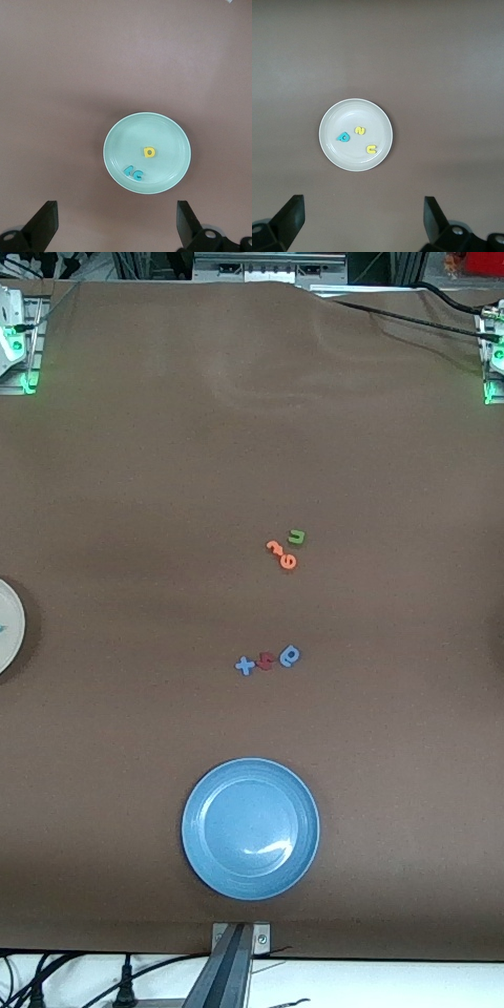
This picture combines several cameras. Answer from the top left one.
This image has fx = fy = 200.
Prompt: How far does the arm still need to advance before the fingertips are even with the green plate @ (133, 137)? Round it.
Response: 0.31 meters

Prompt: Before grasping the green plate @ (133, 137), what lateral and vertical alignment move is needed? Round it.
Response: right by 0.02 meters and up by 0.01 meters

